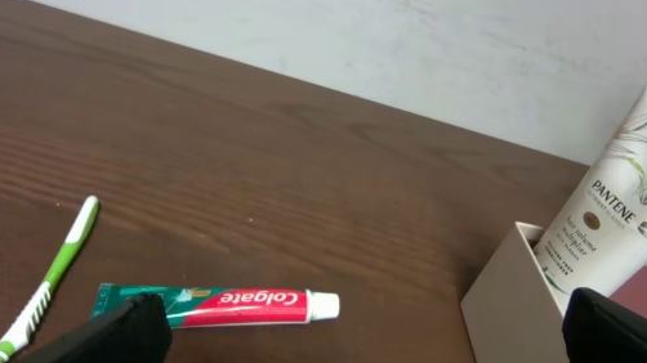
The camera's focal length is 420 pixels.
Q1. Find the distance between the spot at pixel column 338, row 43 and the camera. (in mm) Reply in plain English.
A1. Seen from the camera, the spot at pixel column 338, row 43 lies at a depth of 573 mm.

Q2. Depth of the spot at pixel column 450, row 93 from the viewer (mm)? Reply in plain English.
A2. Measured from the camera, the spot at pixel column 450, row 93 is 599 mm away.

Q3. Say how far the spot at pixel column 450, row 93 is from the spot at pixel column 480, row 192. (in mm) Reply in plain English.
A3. The straight-line distance between the spot at pixel column 450, row 93 and the spot at pixel column 480, row 192 is 182 mm.

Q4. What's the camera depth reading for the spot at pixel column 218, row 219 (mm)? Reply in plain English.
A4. Along the camera's viewing axis, the spot at pixel column 218, row 219 is 343 mm out.

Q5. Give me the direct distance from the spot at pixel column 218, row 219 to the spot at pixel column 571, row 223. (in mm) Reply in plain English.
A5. A string stretched from the spot at pixel column 218, row 219 to the spot at pixel column 571, row 223 would measure 254 mm.

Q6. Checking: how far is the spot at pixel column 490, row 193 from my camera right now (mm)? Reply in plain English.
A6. The distance between the camera and the spot at pixel column 490, row 193 comes out to 489 mm.

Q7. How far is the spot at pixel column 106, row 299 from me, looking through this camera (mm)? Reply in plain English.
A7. The camera is separated from the spot at pixel column 106, row 299 by 258 mm.

